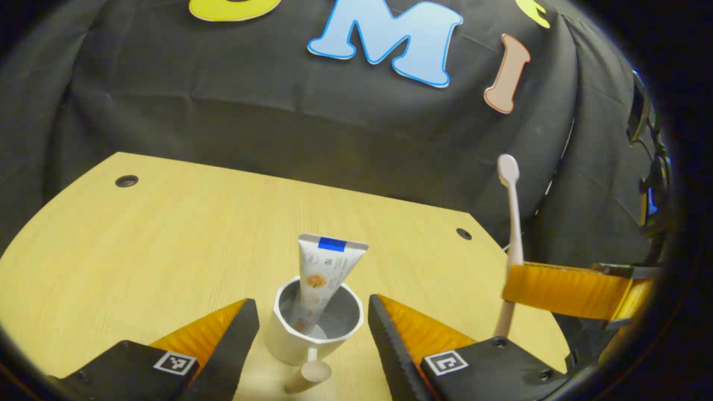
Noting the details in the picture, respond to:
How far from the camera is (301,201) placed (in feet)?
1.685

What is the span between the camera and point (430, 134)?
613mm

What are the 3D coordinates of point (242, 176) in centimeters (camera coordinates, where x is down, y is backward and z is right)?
(-6.5, -52.1, -27.0)

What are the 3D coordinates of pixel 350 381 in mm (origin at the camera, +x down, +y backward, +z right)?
(230, -197, 6)

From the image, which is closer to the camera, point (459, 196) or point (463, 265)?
point (463, 265)

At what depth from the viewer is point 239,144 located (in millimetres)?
521

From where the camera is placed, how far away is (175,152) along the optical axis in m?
0.485

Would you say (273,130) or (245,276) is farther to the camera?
(273,130)

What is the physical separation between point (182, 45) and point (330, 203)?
1.904 ft

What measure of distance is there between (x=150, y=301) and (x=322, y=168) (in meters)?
0.509

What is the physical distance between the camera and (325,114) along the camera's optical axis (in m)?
0.527

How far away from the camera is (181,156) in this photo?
19.53 inches

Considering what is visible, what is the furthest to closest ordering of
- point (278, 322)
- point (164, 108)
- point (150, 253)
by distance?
point (164, 108)
point (150, 253)
point (278, 322)

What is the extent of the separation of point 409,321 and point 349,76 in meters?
0.545

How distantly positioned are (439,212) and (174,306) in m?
0.724

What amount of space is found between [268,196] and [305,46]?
15.58 inches

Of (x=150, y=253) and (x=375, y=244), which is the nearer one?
(x=150, y=253)

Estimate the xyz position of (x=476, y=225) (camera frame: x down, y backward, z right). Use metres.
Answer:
(0.094, -0.750, 0.416)

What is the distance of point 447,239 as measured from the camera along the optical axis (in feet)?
1.917

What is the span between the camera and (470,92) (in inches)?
22.26

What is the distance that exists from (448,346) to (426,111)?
2.003ft

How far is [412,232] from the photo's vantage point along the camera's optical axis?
0.557m

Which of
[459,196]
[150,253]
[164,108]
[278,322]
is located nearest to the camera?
[278,322]
